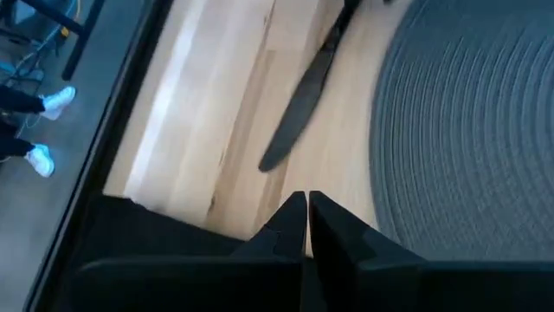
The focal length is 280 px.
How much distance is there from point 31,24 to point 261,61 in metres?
3.461

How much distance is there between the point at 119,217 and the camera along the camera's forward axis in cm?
24.1

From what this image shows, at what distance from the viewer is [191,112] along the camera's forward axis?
0.253 metres

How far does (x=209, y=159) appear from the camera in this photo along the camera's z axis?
22.9 cm

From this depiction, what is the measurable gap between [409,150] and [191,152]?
0.170 metres

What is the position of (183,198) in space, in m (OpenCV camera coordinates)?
(-0.079, 0.032, 0.232)

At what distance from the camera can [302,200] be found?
96 mm

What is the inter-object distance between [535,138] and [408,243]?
8.3cm

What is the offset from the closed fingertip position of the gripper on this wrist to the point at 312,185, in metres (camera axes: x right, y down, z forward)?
(0.012, -0.002, 0.077)

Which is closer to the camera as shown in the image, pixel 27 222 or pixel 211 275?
pixel 211 275

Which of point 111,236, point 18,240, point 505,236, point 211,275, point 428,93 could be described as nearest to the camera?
point 211,275

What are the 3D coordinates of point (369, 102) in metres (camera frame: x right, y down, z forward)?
(0.059, -0.037, 0.183)

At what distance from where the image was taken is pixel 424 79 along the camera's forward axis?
0.171 metres

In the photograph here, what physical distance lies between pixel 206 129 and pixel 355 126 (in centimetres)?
12.6

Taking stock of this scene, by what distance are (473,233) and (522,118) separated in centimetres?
6.5

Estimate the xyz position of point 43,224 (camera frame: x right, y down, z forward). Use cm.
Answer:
(-135.2, 36.8, 159.0)

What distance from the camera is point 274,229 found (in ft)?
0.240

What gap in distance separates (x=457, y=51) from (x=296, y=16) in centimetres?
12.4

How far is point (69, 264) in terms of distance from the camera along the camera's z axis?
0.861 feet

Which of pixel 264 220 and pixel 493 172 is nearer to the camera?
pixel 493 172

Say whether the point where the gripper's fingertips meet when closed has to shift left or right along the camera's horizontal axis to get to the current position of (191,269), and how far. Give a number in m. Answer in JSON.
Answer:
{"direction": "left", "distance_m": 0.021}

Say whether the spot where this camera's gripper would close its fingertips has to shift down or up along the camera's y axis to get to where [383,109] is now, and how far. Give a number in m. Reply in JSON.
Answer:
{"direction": "up", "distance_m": 0.051}

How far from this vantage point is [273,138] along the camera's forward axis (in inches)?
8.18

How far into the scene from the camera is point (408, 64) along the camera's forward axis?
7.03 inches

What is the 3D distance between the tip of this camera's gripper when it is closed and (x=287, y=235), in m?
0.041

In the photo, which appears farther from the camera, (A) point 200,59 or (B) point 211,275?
(A) point 200,59

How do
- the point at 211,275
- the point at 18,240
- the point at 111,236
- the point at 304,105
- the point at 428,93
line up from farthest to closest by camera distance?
the point at 18,240, the point at 111,236, the point at 304,105, the point at 428,93, the point at 211,275
